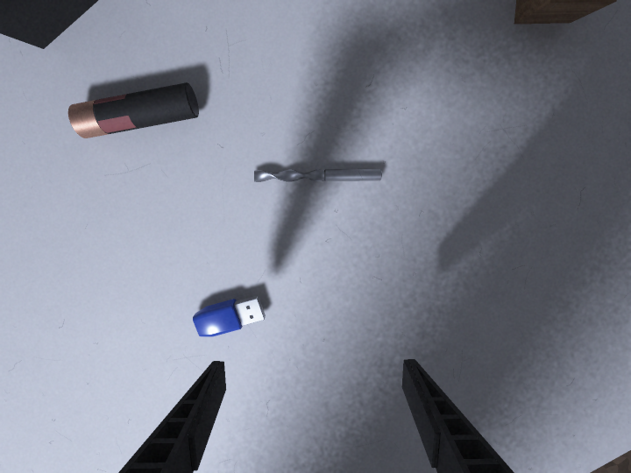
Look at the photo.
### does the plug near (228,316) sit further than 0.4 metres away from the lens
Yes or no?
no

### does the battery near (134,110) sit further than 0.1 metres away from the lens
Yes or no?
yes

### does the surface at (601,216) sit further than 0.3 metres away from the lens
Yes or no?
no

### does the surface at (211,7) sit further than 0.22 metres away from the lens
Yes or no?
no

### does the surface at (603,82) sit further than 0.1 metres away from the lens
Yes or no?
yes

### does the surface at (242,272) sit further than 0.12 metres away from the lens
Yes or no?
yes

